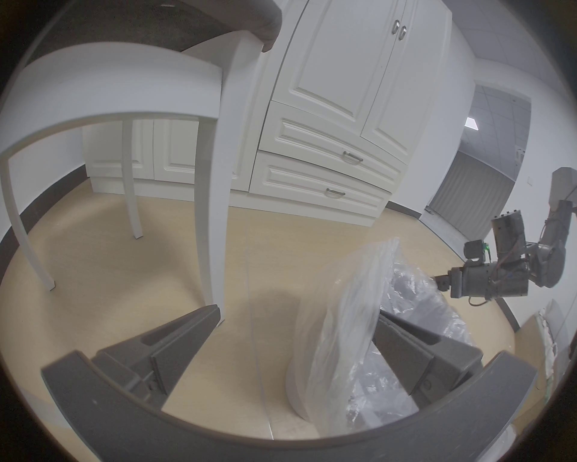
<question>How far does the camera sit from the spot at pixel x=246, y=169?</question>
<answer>~573 mm</answer>
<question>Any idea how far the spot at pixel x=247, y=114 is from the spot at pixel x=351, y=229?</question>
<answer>~746 mm</answer>
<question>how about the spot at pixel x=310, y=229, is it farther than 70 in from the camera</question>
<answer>no</answer>
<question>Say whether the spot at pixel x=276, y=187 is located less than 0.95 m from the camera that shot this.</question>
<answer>yes</answer>
